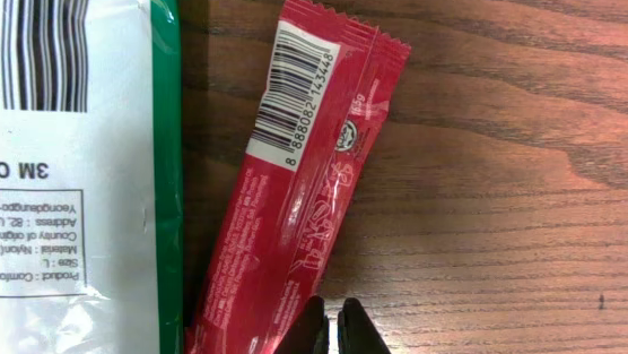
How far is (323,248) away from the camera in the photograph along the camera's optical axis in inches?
3.77

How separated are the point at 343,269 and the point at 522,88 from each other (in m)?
0.072

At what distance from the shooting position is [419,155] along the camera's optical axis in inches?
3.99

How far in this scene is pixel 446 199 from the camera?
10.3 centimetres

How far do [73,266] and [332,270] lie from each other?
6.2cm

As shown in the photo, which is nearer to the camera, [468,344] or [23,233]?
[23,233]

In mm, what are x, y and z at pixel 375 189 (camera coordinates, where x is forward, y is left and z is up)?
(102, -17, -3)

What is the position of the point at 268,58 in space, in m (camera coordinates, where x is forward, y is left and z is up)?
(0.097, 0.012, 0.031)

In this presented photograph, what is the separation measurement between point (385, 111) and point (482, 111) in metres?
0.029

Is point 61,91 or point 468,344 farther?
point 468,344

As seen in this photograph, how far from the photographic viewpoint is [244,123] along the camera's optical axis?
9.8 cm

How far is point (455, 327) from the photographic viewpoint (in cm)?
10.7

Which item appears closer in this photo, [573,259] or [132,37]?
[132,37]

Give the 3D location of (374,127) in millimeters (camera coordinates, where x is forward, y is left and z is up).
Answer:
(94, -16, 13)

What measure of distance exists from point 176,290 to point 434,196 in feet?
0.235

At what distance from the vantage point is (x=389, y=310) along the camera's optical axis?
10.6cm

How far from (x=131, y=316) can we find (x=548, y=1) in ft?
0.437

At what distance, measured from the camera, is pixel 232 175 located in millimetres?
99

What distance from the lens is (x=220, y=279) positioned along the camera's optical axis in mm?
92

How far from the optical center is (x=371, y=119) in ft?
0.306

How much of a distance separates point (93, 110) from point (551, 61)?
11.7cm
